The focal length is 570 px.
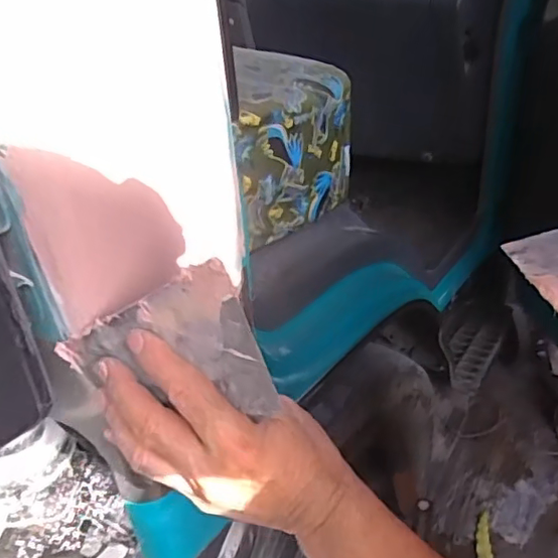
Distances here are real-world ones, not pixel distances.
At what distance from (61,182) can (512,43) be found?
4.013ft

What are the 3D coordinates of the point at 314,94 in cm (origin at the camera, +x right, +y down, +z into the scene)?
(6.6, -28.5, 89.9)

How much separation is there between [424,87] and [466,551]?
1248mm

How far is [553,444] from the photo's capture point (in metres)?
1.754

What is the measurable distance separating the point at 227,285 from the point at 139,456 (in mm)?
124

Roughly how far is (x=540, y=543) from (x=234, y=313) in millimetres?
1549

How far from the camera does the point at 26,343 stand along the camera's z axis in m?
0.369

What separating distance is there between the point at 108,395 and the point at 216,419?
86 mm

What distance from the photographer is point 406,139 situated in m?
1.473

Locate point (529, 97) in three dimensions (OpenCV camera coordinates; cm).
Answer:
(61.1, -44.4, 129.6)

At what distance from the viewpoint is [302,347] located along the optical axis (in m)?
0.757

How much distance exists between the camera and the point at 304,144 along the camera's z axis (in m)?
0.896

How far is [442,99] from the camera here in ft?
4.556

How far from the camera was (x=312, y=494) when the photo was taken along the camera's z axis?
1.171 ft

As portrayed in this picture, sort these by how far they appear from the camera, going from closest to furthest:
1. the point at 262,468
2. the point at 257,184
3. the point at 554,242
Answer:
the point at 262,468, the point at 554,242, the point at 257,184

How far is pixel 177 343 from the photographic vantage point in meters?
0.366

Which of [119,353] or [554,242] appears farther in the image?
[554,242]

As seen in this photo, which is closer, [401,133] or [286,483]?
[286,483]

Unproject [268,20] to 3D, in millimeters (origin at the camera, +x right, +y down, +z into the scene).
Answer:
(-5, -628, 1449)

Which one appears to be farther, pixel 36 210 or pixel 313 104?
pixel 313 104

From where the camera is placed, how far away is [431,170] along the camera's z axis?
1.485m

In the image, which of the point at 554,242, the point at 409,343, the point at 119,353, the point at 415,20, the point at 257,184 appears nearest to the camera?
the point at 119,353

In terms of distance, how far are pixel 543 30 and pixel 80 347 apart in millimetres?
1246
